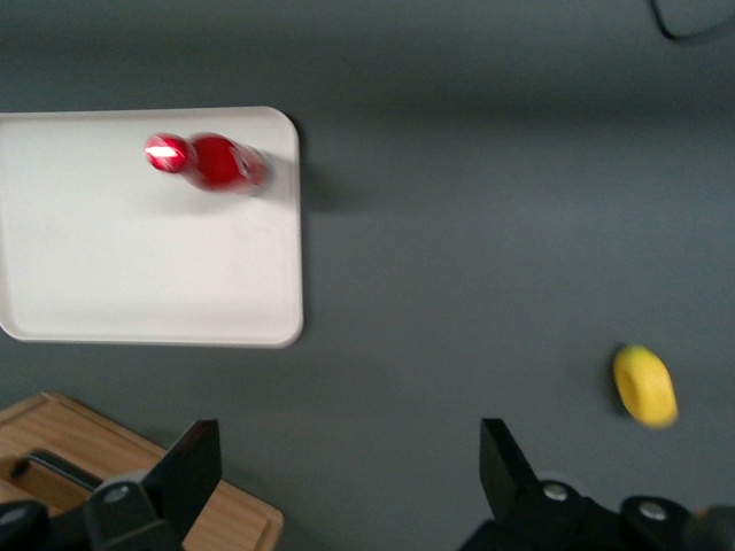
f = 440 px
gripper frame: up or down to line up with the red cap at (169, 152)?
up
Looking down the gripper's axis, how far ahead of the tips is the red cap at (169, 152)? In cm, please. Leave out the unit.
20.7
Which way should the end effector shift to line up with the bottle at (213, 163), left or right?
left
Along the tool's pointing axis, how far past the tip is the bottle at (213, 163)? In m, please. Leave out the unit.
0.239
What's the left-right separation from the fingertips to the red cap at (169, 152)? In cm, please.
15.1 to the left
